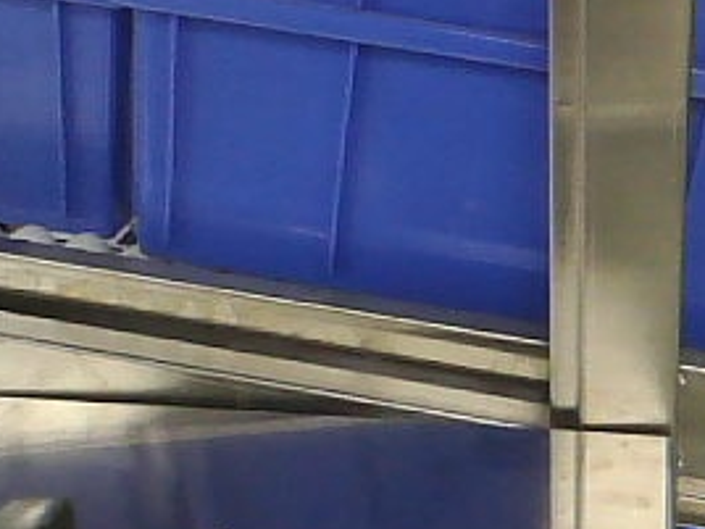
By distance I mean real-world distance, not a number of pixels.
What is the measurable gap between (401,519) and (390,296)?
191mm

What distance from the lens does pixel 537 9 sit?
2.220 ft

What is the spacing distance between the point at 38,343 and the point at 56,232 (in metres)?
0.14

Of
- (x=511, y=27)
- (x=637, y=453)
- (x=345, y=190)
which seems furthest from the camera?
(x=345, y=190)

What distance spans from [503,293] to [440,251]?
44mm

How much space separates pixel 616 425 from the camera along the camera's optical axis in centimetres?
66.6

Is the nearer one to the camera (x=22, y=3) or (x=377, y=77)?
(x=377, y=77)

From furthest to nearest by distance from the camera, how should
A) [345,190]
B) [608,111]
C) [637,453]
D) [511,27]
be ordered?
[345,190], [511,27], [637,453], [608,111]

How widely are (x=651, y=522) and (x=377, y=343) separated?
0.664 ft

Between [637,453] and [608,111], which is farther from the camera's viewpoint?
[637,453]

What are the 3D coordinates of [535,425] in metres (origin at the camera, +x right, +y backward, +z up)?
(0.097, -0.687, -0.085)

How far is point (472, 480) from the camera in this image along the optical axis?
2.063ft

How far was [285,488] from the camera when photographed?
631mm

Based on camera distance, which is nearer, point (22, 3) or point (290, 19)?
point (290, 19)

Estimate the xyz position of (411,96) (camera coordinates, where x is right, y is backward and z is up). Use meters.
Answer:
(0.032, -0.710, 0.092)

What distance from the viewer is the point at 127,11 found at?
2.536ft

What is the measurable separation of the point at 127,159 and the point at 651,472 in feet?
1.27

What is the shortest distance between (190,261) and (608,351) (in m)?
0.27

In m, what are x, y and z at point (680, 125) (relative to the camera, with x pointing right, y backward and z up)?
(0.150, -0.593, 0.064)

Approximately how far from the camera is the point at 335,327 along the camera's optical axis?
28.64 inches

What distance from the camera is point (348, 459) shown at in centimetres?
65.4

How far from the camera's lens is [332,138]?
0.73 m

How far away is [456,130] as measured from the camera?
0.71 meters
